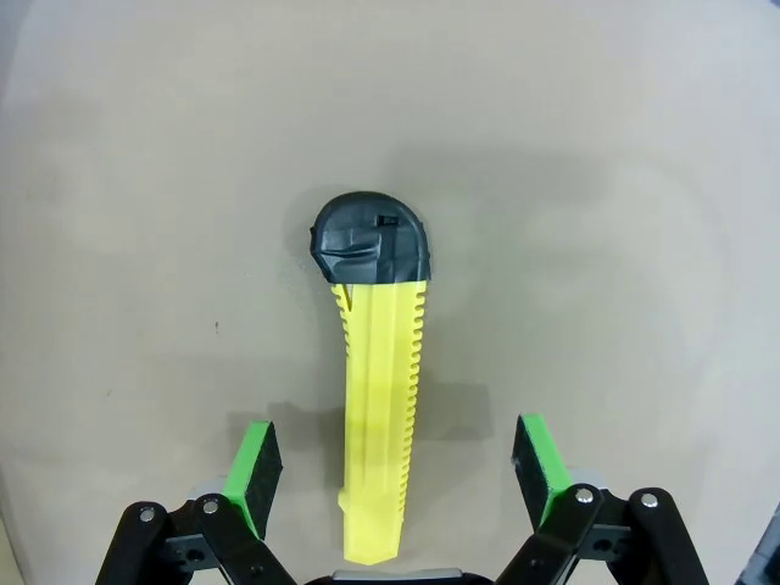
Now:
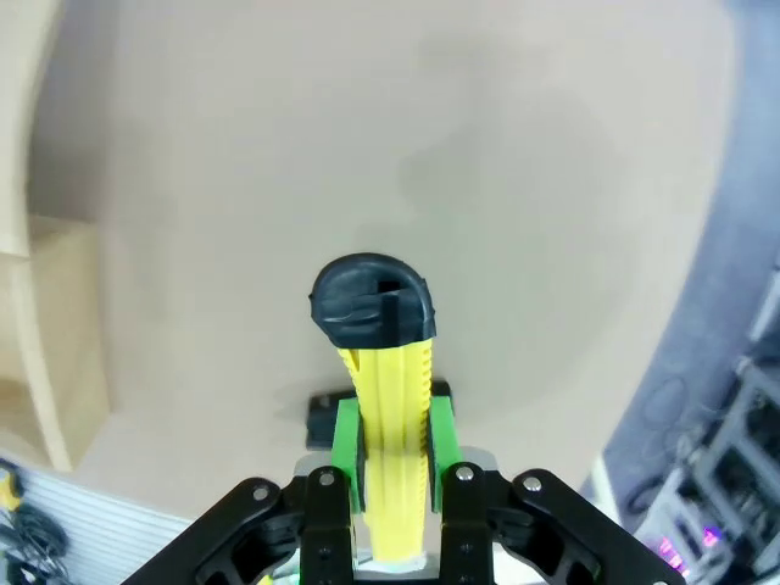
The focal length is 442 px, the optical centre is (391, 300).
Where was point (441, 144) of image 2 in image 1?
[484, 279]
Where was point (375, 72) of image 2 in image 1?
[354, 145]
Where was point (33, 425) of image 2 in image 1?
out of view
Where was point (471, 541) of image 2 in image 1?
on the gripper
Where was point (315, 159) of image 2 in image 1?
[248, 314]
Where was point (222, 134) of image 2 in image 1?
[101, 267]
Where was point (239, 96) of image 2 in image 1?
[122, 201]
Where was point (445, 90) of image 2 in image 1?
[486, 175]
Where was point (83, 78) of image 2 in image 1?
out of view
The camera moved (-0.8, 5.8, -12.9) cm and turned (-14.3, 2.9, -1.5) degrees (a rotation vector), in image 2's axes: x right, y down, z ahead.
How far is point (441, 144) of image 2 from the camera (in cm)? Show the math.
Same point in image 1: (484, 279)
Lens distortion: too large to triangulate
Depth by eye ≈ 27.4 cm
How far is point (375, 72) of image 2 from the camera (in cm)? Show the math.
Same point in image 1: (354, 145)
Lens distortion: too large to triangulate
Depth by eye ≈ 25.2 cm
